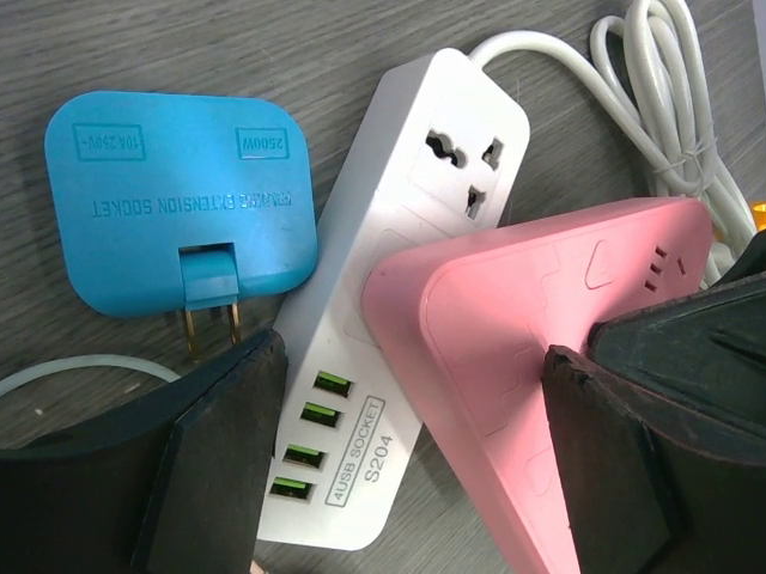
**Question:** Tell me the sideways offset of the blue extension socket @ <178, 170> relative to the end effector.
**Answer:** It's 6.1 centimeters to the left.

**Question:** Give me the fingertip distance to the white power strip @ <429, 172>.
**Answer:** Close to 5.6 centimeters.

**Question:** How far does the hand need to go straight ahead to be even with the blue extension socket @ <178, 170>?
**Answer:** Estimated 2.7 centimeters.

